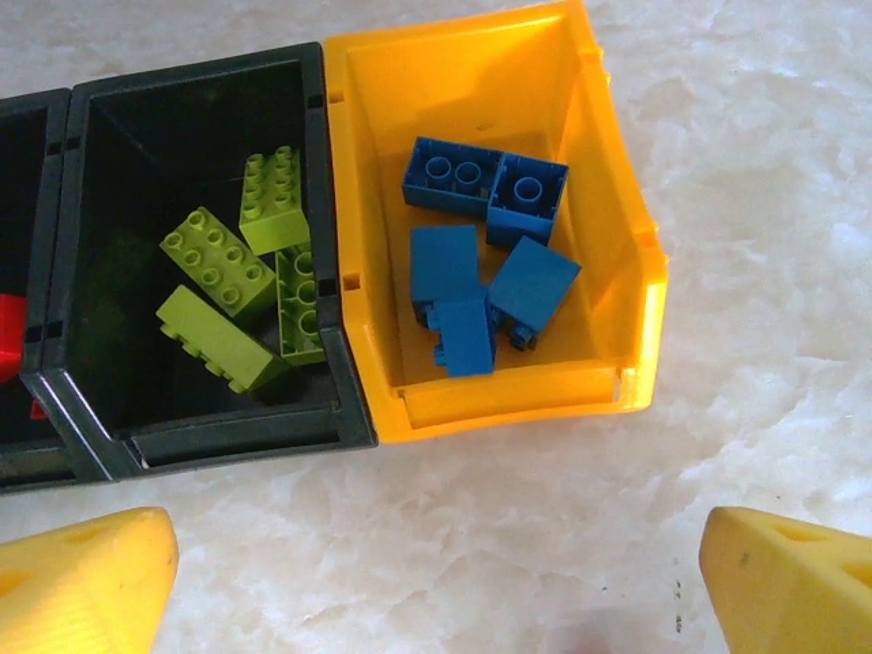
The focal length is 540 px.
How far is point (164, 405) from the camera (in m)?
0.270
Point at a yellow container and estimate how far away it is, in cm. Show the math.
Pixel: (620, 245)
Opposite edges: (338, 241), (643, 200)
Apparent size = √((643 - 338)² + (241 - 200)²) = 308 px
Physical size ≈ 12.1 cm
Depth = focal length × physical size / apparent size = 540 × 12.1 / 308 = 21.2 cm
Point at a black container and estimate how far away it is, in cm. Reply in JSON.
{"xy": [82, 273], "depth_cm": 22.5}
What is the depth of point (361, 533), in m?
0.255
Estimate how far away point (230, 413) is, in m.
0.232
